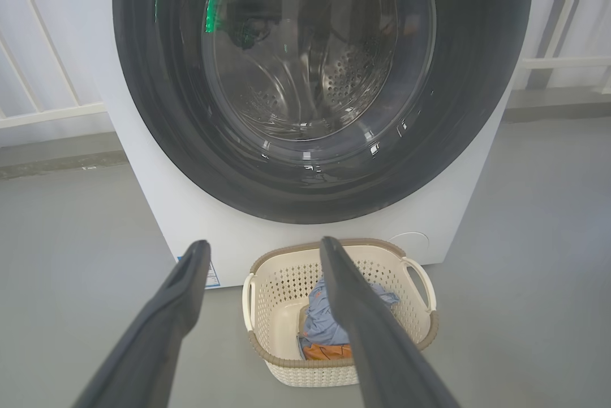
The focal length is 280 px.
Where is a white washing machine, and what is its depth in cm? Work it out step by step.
Position in the image: (306, 109)
Edge pixels: (122, 143), (491, 143)
Size in the image = 491 - 122 = 369 px
Actual size ≈ 57.1 cm
Distance from the camera = focal length · actual size / size in the image = 280 · 57.1 / 369 = 43.3 cm
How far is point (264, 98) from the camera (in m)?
0.428
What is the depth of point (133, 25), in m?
0.303
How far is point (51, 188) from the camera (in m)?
1.153
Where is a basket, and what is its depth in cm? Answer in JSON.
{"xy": [284, 276], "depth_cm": 56.3}
